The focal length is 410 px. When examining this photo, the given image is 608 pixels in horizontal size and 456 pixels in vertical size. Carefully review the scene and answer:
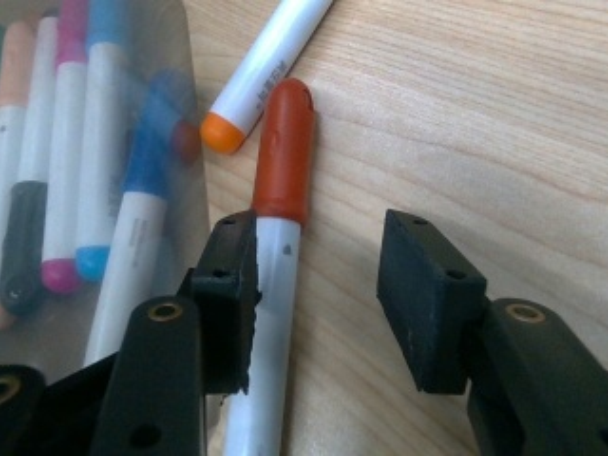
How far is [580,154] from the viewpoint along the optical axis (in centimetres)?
11.1

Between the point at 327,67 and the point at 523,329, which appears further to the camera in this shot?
the point at 327,67

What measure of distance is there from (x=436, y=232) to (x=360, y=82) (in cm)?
7.2

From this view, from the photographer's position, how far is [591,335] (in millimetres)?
100

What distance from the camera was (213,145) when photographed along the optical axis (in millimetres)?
141

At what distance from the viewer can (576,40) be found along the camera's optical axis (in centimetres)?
11.9

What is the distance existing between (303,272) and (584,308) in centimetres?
7.2

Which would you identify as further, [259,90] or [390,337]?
[259,90]

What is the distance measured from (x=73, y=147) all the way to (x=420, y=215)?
0.393ft

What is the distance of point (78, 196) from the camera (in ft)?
0.442

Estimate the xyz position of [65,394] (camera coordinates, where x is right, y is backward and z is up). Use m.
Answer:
(-0.036, -0.060, -0.025)

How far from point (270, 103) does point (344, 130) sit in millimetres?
25

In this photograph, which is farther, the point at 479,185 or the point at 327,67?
the point at 327,67

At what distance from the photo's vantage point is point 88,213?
0.426 ft

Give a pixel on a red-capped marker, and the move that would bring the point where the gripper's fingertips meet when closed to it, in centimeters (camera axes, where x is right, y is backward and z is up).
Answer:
(284, 162), offset (-0.8, -1.0, 2.6)

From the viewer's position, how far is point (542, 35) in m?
0.123

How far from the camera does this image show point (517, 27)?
4.95 inches

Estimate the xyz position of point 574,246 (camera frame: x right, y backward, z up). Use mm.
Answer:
(67, -106, -4)
